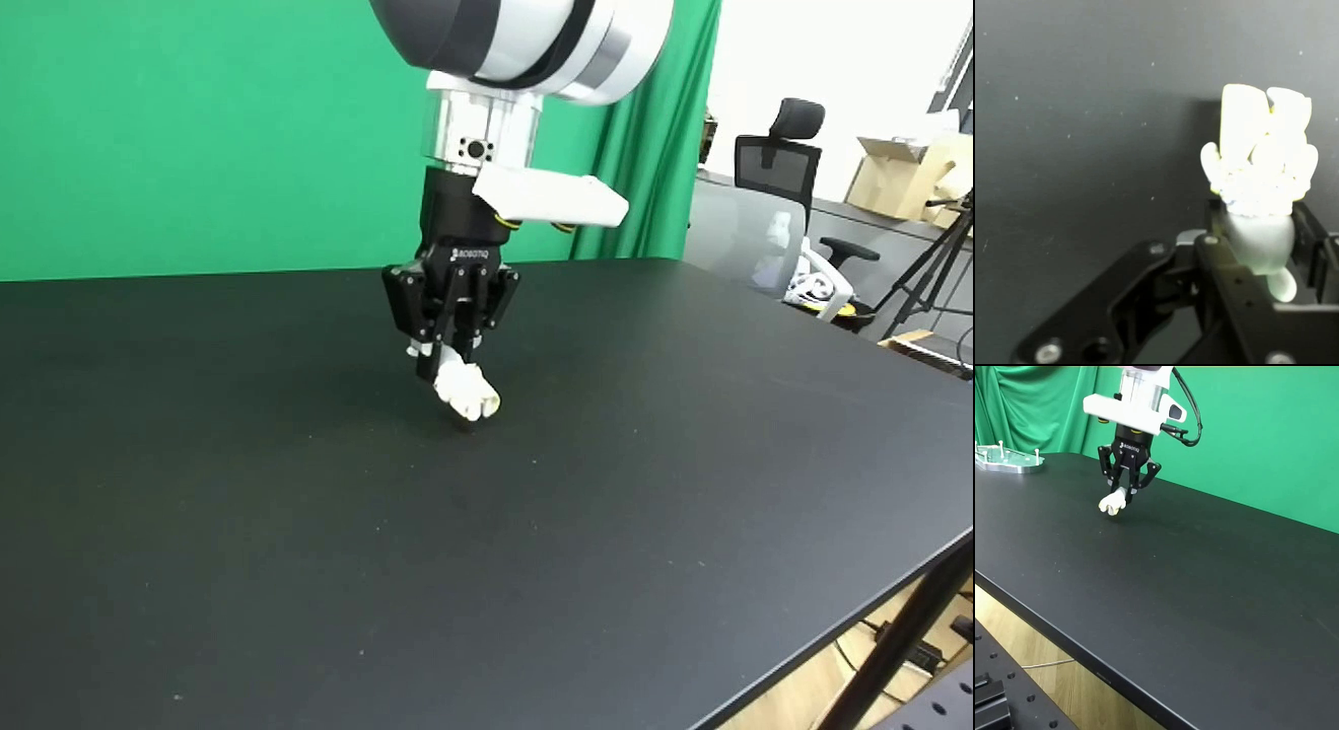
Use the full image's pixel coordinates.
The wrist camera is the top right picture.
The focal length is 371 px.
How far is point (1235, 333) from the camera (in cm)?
7.7
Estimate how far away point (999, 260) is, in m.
0.201
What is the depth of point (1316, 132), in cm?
19.9
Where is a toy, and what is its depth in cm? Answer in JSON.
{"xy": [1261, 157], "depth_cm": 15.4}
